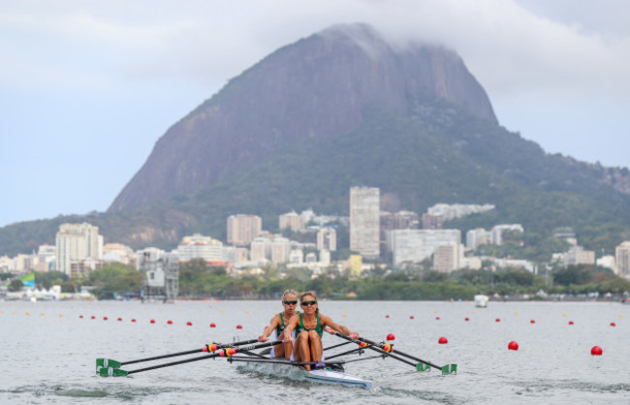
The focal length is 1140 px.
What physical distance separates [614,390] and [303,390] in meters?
9.74

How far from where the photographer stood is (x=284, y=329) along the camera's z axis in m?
34.3

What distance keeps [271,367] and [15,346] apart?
22.8 metres

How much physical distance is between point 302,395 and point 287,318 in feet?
9.34

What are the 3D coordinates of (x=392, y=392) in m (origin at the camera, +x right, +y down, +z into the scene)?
(2.30, 5.68, 34.00)

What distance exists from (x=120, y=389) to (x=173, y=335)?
32605mm

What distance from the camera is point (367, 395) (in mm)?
33000

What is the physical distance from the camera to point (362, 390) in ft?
109

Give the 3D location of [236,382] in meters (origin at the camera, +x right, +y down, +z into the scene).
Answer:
(-2.53, 5.83, 36.94)

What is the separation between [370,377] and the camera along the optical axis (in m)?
38.6

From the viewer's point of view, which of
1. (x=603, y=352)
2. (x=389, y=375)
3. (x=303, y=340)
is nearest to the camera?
(x=303, y=340)

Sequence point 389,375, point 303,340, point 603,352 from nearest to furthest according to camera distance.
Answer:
point 303,340
point 389,375
point 603,352

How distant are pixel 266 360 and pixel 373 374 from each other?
6207 millimetres

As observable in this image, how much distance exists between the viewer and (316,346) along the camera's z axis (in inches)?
1305

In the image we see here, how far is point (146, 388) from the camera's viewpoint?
114 ft

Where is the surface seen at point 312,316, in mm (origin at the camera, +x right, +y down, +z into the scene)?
(-70, 3283, 32844)

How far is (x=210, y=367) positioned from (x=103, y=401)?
1035cm

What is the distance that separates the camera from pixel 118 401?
32.0 metres

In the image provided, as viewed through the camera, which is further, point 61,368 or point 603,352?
point 603,352

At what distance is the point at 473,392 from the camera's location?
1372 inches

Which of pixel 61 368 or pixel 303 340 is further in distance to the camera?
pixel 61 368

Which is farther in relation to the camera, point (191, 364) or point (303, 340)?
point (191, 364)

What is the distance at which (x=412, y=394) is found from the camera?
110ft
